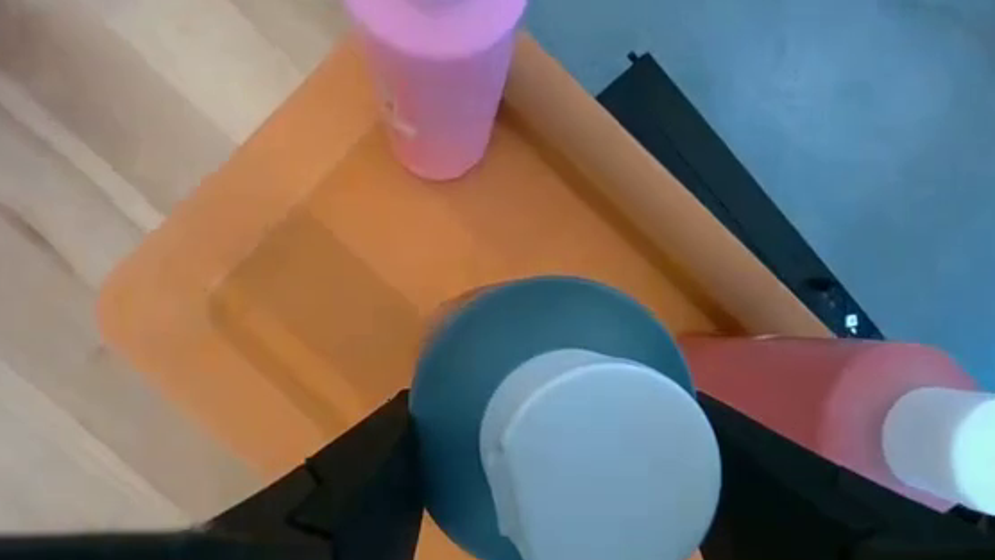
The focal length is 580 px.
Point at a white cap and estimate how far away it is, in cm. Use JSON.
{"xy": [967, 446], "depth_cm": 13.1}
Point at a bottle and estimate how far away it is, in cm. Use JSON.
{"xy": [435, 42], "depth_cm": 14.6}
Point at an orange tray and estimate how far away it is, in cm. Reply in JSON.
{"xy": [272, 297], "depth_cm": 27.2}
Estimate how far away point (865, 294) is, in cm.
121.1
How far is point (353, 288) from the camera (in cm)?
27.6
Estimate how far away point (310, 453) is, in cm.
27.3
